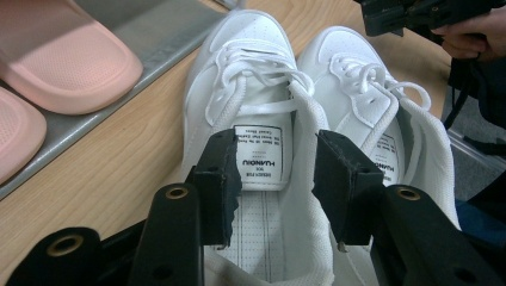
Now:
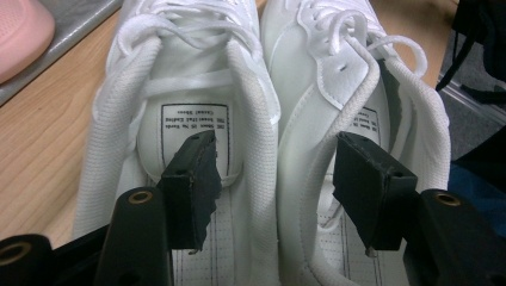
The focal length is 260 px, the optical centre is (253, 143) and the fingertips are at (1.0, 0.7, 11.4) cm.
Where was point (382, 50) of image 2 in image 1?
[396, 92]
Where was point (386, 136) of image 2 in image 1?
[402, 158]
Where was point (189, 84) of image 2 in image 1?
[257, 110]
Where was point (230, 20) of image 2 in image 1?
[288, 68]
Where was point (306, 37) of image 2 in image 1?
[338, 82]
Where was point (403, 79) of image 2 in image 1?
[414, 111]
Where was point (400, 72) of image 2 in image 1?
[411, 106]
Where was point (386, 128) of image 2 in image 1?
[401, 152]
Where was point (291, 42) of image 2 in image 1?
[327, 85]
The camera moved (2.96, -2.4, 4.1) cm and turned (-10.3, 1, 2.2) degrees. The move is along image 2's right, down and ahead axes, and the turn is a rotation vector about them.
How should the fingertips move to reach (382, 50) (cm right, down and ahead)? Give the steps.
Match in image 1: (396, 92)
Lens distortion: small
Without the rotation = (396, 92) rotated by (10.3, -1, -2.2) degrees = (395, 36)
Parallax in y = 36 − 50 = -14 px
Pixels from centre = 36 − 143 = -107 px
Depth = (focal length × move down − pixels from centre × move ahead) ÷ parallax = (260 × (-2.4) − (-107) × 4.1) ÷ (-14) = (-624 − (-438.7)) ÷ (-14) = -185.3 ÷ (-14) = 13.2 cm
Right of the camera = (x − centre x) × depth ÷ focal length = (382 − 253) × 13.2 ÷ 260 = 6.5 cm
Down from the camera = (y − centre y) × depth ÷ focal length = (50 − 143) × 13.2 ÷ 260 = -4.7 cm
From the fingertips = (right, down, depth) − fingertips = (6.5, -4.7, 13.2) − (1.0, 0.7, 11.4) = (5.5, -5.4, 1.8) cm
Would closing now pinch that exact spot? no
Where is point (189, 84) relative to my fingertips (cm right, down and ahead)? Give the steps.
Match in image 1: (257, 110)
Lens distortion: small
Without the rotation = (257, 110) rotated by (10.3, -1, -2.2) degrees = (250, 61)
Parallax in x = 250 − 189 = 61 px
Pixels from centre = 250 − 253 = -3 px
Depth = (focal length × move right − pixels from centre × move ahead) ÷ parallax = (260 × 2.96 − (-3) × 4.1) ÷ 61 = (769.6 − (-12.3)) ÷ 61 = 781.9 ÷ 61 = 12.8 cm
Right of the camera = (x − centre x) × depth ÷ focal length = (189 − 253) × 12.8 ÷ 260 = -3.2 cm
Down from the camera = (y − centre y) × depth ÷ focal length = (84 − 143) × 12.8 ÷ 260 = -2.9 cm
From the fingertips = (right, down, depth) − fingertips = (-3.2, -2.9, 12.8) − (1.0, 0.7, 11.4) = (-4.2, -3.6, 1.4) cm
Would closing now pinch that exact spot? no
